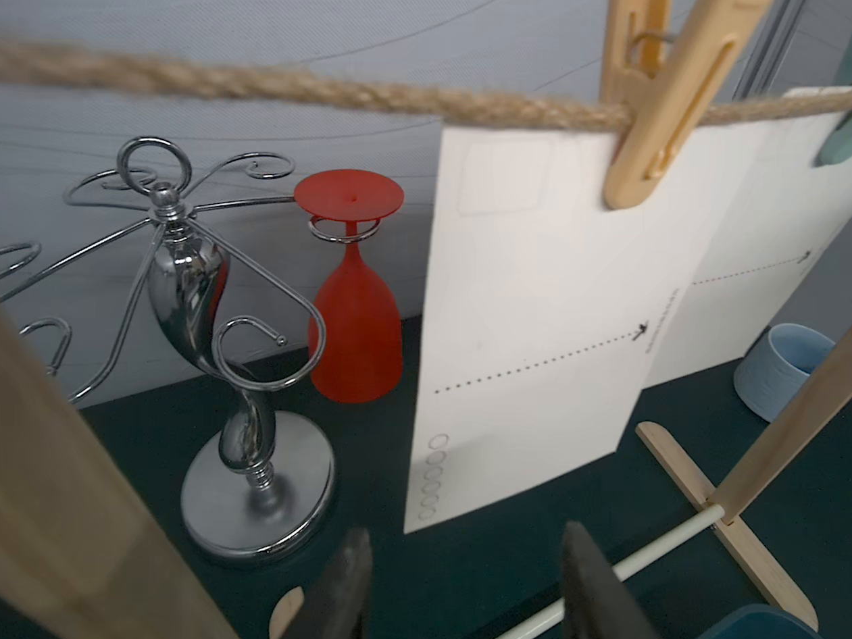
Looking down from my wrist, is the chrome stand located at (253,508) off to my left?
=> yes
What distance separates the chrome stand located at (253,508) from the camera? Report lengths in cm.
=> approx. 42.9 cm
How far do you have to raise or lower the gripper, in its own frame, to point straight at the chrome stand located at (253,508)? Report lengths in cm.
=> down by 27.0 cm
